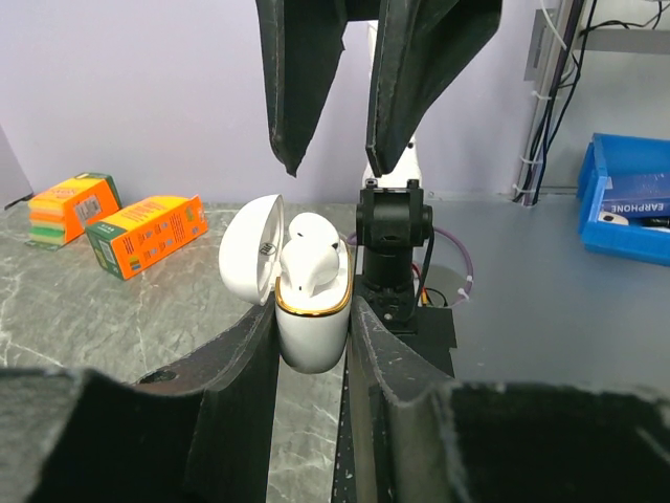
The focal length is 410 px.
**Of the spot at 311,321 and the spot at 97,286, which one is farther from the camera?**
spot at 97,286

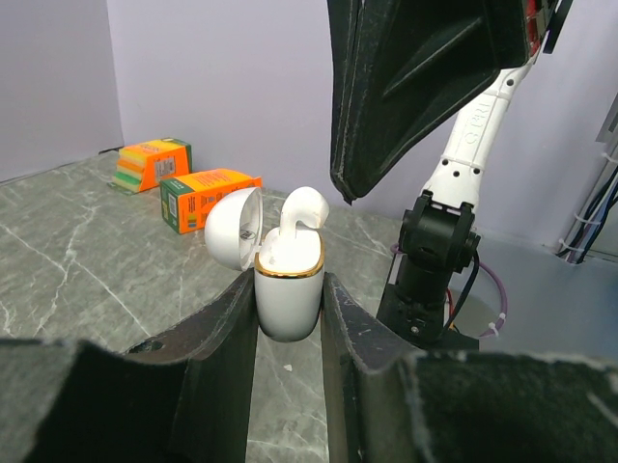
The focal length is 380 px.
**Of the spot at 254,287 and the spot at 110,151, which one is farther from the camera?**
spot at 110,151

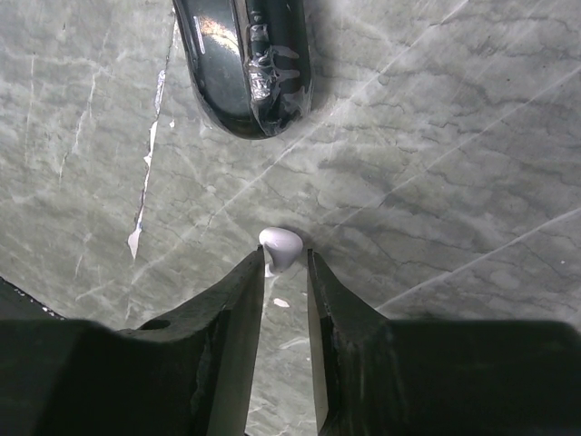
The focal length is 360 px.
**Of the spot at 315,44 and the spot at 324,174, which one is farther from the camera?**
spot at 324,174

